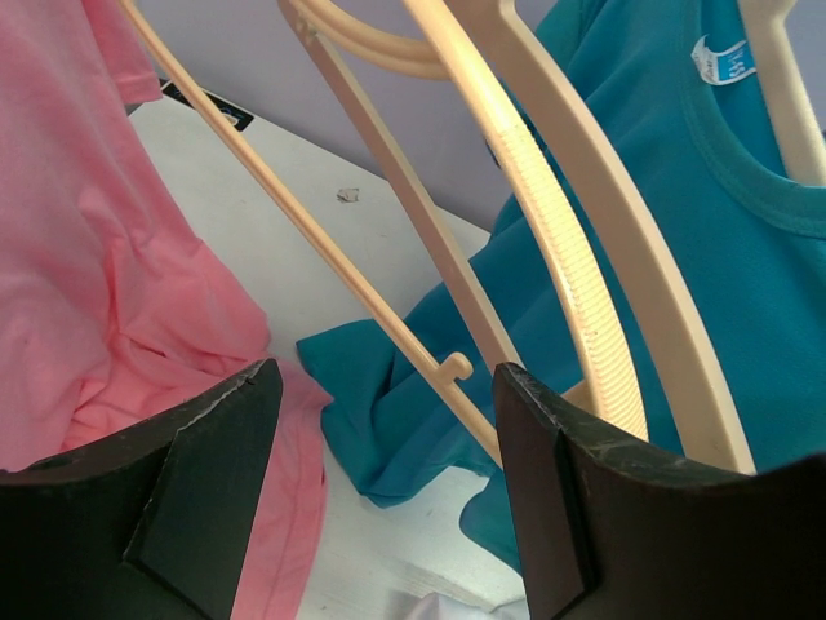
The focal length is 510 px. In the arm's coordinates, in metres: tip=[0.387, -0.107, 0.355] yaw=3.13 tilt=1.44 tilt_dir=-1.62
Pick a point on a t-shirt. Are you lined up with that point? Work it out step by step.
T-shirt: pixel (744, 229)
Where the gripper would land if it went straight down: (276, 534)
Gap right in the picture ≈ 0.104 m
Gap up in the picture ≈ 0.044 m
Picture right, in the arm's axes = (cos(yaw), sin(yaw)) = (cos(3.13), sin(3.13)) = (-1.000, 0.012)
Picture up, in the arm's axes = (-sin(yaw), cos(yaw)) = (-0.012, -1.000)
Move = gap right · picture right + gap up · picture up = 0.104 · (-1.000, 0.012) + 0.044 · (-0.012, -1.000) = (-0.105, -0.043) m
Goal = tip + move = (0.387, -0.107) + (-0.105, -0.043) = (0.282, -0.150) m
Length of the move = √((-0.105)² + (-0.043)²) = 0.113 m
Lined up (within 0.02 m)? 0.113 ≥ 0.02, so no
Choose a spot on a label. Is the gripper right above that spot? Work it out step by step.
Label: pixel (732, 65)
Where the gripper would land if it went straight down: (276, 534)
Gap right in the picture ≈ 0.129 m
Gap up in the picture ≈ 0.135 m
Picture right, in the arm's axes = (cos(yaw), sin(yaw)) = (cos(3.13), sin(3.13)) = (-1.000, 0.012)
Picture up, in the arm's axes = (-sin(yaw), cos(yaw)) = (-0.012, -1.000)
Move = gap right · picture right + gap up · picture up = 0.129 · (-1.000, 0.012) + 0.135 · (-0.012, -1.000) = (-0.131, -0.133) m
Goal = tip + move = (0.387, -0.107) + (-0.131, -0.133) = (0.256, -0.240) m
Length of the move = √((-0.131)² + (-0.133)²) = 0.187 m
Lined up (within 0.02 m)? 0.187 ≥ 0.02, so no
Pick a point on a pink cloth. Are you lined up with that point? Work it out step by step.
Pink cloth: pixel (124, 319)
Where the gripper would land if it went straight down: (276, 534)
Gap right in the picture ≈ -0.161 m
Gap up in the picture ≈ 0.167 m
Picture right, in the arm's axes = (cos(yaw), sin(yaw)) = (cos(3.13), sin(3.13)) = (-1.000, 0.012)
Picture up, in the arm's axes = (-sin(yaw), cos(yaw)) = (-0.012, -1.000)
Move = gap right · picture right + gap up · picture up = -0.161 · (-1.000, 0.012) + 0.167 · (-0.012, -1.000) = (0.159, -0.169) m
Goal = tip + move = (0.387, -0.107) + (0.159, -0.169) = (0.546, -0.276) m
Length of the move = √(0.159² + (-0.169)²) = 0.232 m
Lined up (within 0.02 m)? 0.232 ≥ 0.02, so no
